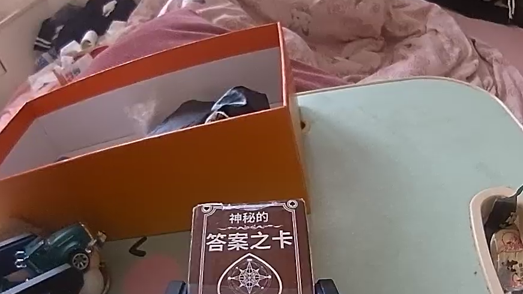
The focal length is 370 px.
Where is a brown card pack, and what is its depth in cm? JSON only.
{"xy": [251, 276], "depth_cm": 11.1}
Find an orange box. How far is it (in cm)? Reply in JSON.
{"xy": [84, 125], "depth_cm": 30.8}
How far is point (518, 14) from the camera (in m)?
0.610
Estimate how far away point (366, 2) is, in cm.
56.0
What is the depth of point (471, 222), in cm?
16.5
